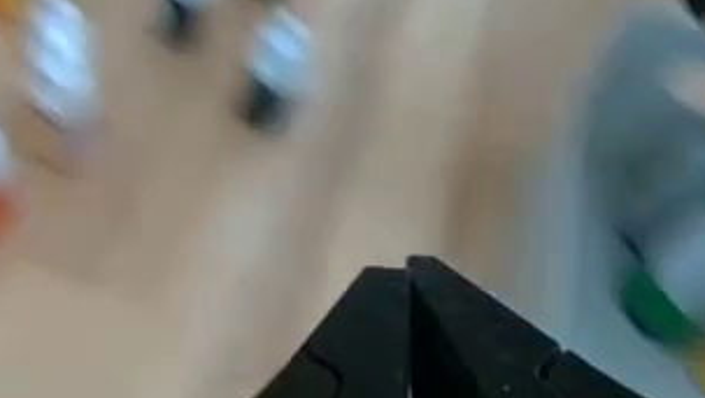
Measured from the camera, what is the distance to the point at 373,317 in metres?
0.086

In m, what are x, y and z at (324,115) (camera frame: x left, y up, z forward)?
(0.011, 0.033, 0.299)

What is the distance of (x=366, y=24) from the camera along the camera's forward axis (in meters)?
0.337

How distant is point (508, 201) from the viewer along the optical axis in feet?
1.000

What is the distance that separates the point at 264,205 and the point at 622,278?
0.141 m

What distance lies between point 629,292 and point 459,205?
0.229 feet

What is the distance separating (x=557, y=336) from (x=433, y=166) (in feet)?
0.257

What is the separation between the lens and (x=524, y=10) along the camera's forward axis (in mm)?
380

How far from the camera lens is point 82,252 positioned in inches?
9.28

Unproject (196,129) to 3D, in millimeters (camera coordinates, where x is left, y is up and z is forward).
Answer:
(57, 26, 275)

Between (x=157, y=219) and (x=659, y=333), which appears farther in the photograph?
(x=659, y=333)

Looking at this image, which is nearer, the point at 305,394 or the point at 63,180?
the point at 305,394

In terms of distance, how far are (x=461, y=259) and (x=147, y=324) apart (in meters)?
0.115

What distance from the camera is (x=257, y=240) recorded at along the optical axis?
25.8cm

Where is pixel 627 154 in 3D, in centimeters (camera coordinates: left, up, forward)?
(-11.4, 1.9, 31.7)

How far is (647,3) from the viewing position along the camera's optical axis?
42.0 cm

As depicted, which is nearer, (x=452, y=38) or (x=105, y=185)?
(x=105, y=185)

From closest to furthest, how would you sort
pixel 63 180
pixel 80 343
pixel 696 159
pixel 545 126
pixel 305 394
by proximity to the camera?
1. pixel 305 394
2. pixel 80 343
3. pixel 63 180
4. pixel 696 159
5. pixel 545 126

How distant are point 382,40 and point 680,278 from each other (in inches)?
6.11

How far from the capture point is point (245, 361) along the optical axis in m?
0.233

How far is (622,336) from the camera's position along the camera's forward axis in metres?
0.284

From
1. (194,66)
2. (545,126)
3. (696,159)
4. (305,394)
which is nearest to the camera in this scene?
(305,394)
